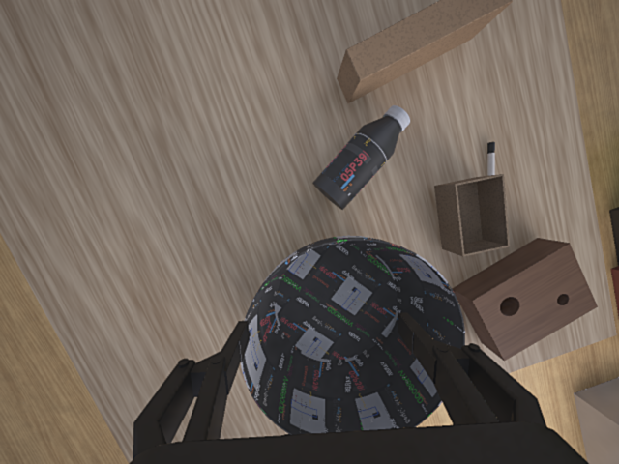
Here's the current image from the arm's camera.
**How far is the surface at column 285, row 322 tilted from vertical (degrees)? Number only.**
89

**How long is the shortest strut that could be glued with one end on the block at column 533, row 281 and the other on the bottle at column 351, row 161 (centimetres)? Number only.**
20

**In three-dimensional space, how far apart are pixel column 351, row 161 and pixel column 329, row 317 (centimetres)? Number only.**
21

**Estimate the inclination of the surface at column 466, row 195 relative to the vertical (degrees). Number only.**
90

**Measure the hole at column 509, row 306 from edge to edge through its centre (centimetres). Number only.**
3

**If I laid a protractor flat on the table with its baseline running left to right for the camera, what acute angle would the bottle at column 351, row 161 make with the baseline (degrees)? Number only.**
48

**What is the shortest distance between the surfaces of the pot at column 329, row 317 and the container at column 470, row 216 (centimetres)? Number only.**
7

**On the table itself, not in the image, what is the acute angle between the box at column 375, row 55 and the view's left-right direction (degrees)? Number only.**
27

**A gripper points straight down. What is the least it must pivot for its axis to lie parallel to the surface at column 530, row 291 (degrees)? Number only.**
90

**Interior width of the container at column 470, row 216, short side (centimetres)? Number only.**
6

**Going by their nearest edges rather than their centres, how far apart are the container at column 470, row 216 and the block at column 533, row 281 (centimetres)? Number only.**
4

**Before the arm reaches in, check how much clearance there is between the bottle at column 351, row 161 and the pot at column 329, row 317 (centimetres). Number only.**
3

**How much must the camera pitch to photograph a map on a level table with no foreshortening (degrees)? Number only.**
8

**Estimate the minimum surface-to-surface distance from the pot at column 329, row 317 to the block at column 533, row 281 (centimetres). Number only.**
7

